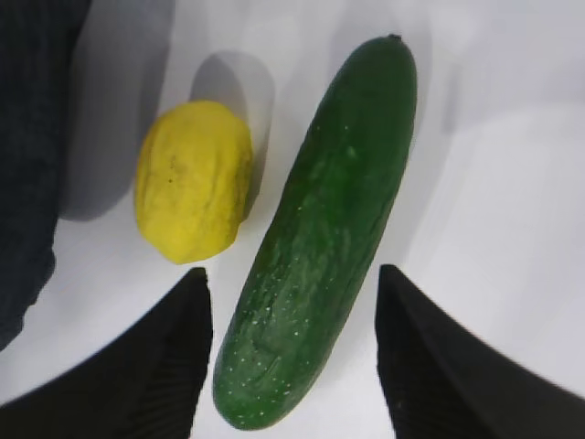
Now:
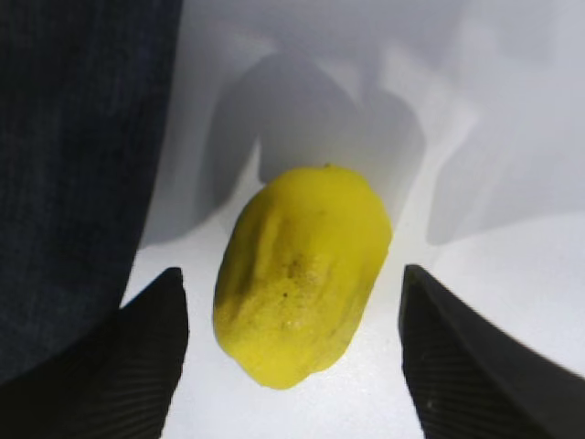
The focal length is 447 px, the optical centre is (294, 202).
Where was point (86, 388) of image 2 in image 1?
on the gripper
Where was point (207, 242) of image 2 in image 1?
hidden
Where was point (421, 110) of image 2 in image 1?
[315, 89]
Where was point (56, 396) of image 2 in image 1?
on the gripper
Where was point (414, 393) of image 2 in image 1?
on the gripper
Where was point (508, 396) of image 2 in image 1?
on the gripper
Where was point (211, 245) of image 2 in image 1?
hidden
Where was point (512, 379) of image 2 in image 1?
on the gripper
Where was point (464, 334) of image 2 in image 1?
on the gripper
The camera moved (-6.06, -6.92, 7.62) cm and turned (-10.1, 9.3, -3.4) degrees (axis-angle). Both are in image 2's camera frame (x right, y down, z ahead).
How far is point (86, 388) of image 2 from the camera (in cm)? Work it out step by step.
Match in image 1: it moves with the camera, so can't triangulate
Depth by eye: about 6.8 cm
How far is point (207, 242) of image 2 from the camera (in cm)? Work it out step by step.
Match in image 1: hidden, so can't triangulate
Depth by eye: about 18.3 cm
